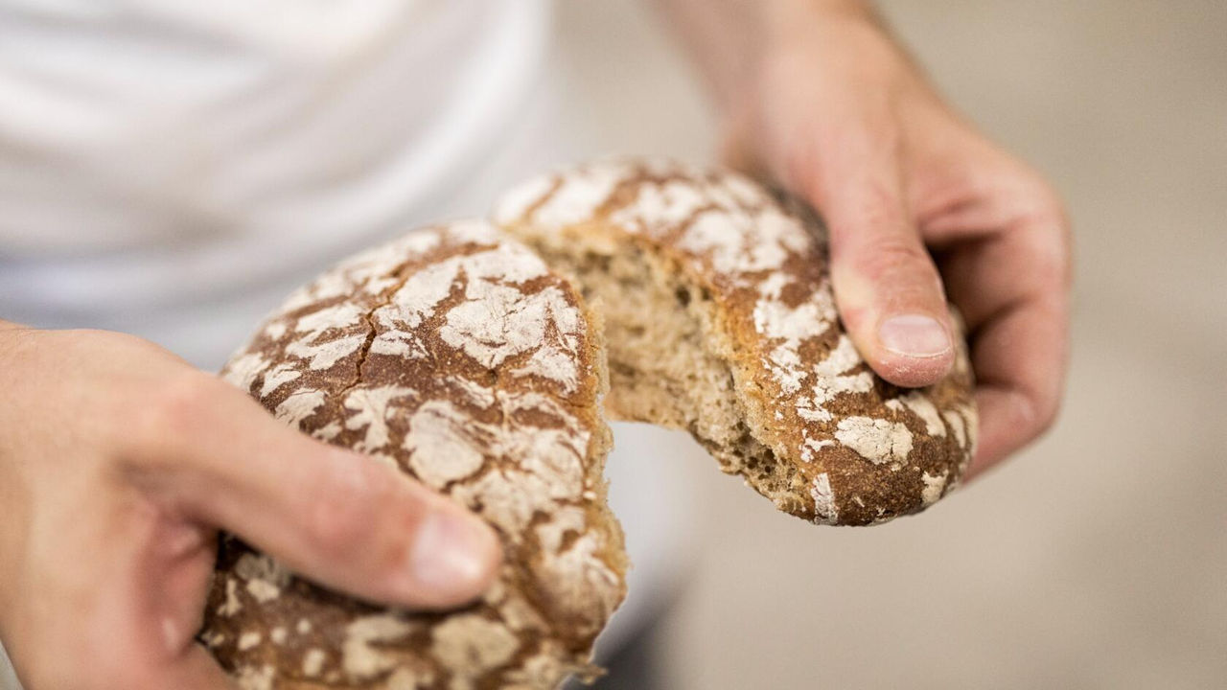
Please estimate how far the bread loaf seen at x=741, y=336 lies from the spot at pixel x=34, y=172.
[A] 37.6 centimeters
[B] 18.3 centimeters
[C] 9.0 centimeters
[B]
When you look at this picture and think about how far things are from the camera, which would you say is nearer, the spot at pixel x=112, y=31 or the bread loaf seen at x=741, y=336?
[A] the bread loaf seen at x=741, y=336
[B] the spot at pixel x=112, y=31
[A]
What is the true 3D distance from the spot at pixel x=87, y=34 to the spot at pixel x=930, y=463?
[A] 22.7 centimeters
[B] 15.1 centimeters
[A]
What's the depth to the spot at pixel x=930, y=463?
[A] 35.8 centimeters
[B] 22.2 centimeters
[B]
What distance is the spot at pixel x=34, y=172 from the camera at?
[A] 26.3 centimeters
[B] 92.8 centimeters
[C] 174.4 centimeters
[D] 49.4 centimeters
[A]
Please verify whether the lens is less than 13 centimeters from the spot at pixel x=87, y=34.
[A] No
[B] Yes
[A]
